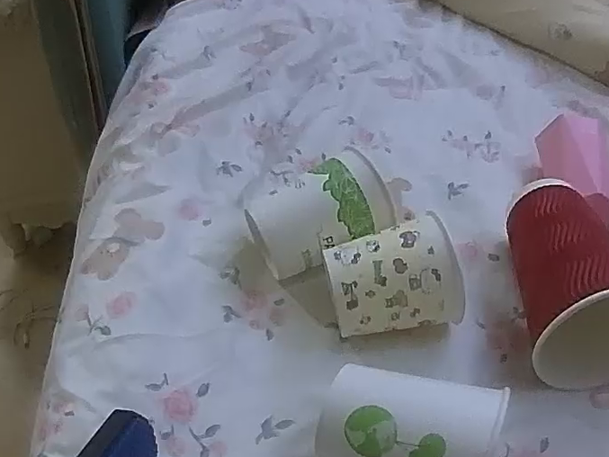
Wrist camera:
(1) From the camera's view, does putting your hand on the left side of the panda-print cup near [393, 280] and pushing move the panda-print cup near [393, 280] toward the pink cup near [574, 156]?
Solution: Yes.
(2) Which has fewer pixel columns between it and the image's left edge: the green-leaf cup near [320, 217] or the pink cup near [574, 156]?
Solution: The green-leaf cup.
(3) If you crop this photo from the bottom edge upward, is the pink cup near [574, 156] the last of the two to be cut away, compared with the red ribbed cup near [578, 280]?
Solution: Yes.
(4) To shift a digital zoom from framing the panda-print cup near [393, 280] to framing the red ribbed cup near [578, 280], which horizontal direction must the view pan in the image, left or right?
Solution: Right.
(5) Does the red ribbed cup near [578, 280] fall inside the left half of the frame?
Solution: No.
